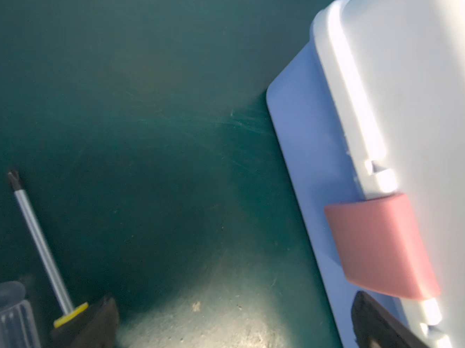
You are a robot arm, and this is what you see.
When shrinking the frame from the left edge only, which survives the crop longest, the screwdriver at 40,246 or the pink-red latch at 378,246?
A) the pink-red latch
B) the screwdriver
A)
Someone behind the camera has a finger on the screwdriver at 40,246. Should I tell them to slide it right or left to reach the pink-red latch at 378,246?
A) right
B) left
A)
